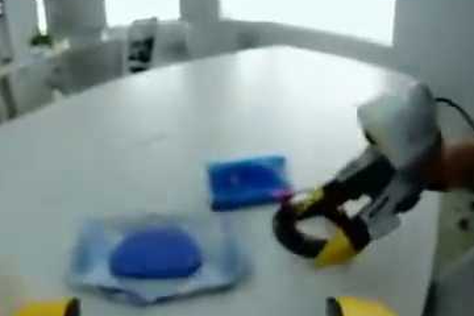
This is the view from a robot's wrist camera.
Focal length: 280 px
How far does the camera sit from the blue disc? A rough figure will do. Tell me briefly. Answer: It's about 0.33m away.
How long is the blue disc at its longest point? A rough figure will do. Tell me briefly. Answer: Roughly 0.11m.
